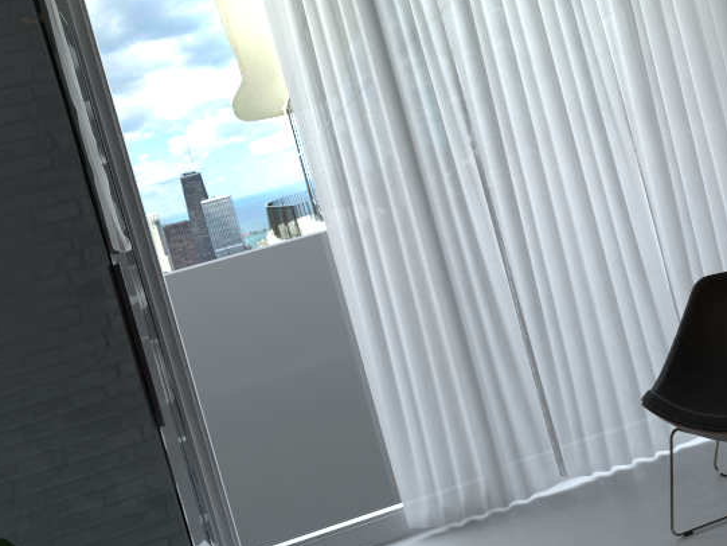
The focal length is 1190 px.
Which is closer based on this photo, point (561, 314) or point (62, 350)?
point (62, 350)

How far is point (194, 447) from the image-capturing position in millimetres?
4330

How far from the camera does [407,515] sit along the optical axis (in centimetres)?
440

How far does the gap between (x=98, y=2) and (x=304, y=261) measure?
1.18 m

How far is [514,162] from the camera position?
4.41 m

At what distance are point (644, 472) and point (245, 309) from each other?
1596mm

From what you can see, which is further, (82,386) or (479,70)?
(479,70)

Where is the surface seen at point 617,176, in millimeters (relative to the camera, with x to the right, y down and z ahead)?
(959, -363, 4409)

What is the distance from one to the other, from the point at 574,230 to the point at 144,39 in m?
1.72

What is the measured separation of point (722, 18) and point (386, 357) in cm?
185

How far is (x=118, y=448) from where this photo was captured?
3134 mm

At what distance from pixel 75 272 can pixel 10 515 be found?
63 cm

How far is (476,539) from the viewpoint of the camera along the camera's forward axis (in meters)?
4.19

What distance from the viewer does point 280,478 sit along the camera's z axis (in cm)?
445

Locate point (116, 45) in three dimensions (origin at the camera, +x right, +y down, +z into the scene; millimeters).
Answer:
(-876, -814, 4322)

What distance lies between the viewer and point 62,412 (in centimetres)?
311

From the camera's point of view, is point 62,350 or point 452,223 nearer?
point 62,350

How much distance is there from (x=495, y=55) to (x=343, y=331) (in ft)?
3.87

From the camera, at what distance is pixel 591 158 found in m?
4.43

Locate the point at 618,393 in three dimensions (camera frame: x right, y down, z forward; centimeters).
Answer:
(98, 46, 452)

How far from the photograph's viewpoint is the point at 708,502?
12.6ft
